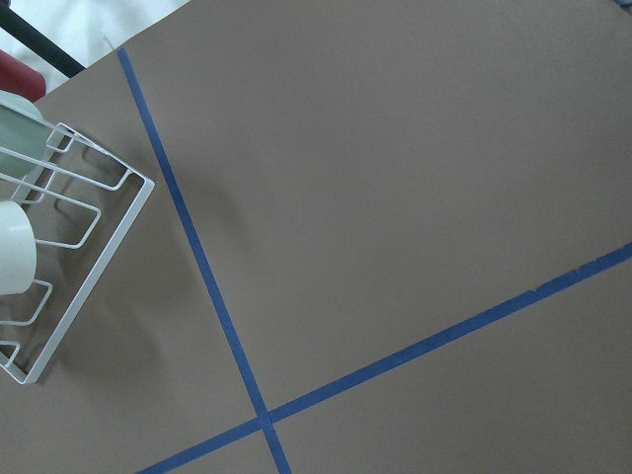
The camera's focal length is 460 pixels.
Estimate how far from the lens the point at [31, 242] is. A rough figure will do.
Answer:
14 in
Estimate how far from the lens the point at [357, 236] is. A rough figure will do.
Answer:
15 in
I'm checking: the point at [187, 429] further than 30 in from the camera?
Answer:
Nope
